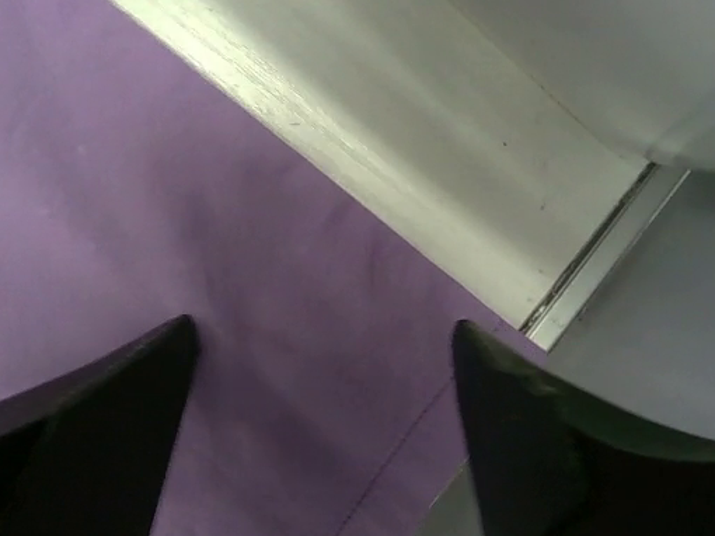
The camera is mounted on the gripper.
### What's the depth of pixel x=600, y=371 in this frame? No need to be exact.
~17 centimetres

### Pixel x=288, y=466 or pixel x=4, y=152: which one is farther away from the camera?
pixel x=288, y=466

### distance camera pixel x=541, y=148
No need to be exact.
~16 centimetres

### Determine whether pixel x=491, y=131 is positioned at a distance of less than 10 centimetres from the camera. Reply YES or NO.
NO

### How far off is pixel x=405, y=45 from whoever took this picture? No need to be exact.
~15 centimetres

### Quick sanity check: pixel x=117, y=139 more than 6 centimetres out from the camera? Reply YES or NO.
YES

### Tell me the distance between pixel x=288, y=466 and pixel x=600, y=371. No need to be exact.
~10 centimetres

